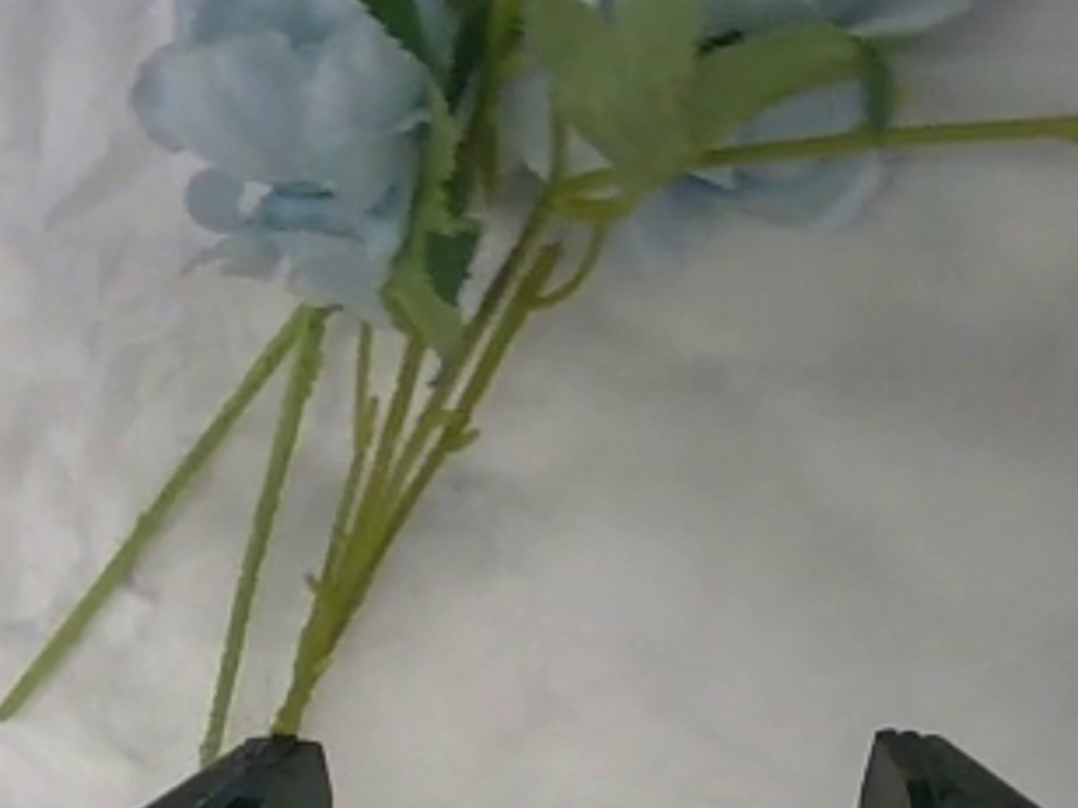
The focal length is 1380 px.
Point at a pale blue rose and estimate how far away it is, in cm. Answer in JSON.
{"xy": [274, 85], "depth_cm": 20.1}
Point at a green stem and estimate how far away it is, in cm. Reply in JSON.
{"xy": [197, 456], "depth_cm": 37.8}
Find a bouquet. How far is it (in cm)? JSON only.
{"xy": [617, 8], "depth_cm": 17.1}
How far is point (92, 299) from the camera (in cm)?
39.2
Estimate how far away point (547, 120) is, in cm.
21.0
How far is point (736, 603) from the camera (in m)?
0.277
